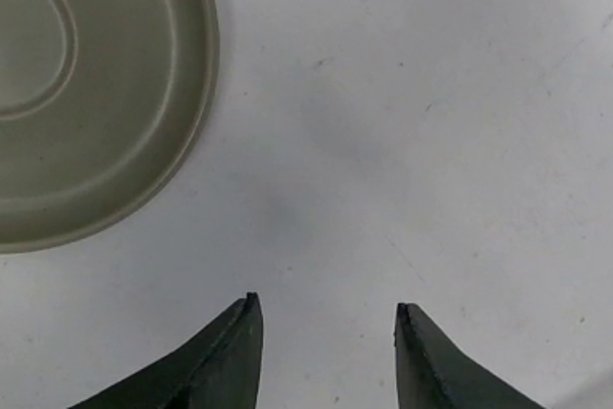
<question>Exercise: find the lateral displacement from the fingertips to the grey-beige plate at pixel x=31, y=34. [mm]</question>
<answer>left: 99</answer>
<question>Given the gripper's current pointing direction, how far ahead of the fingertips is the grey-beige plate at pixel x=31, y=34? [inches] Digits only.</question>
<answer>3.8</answer>
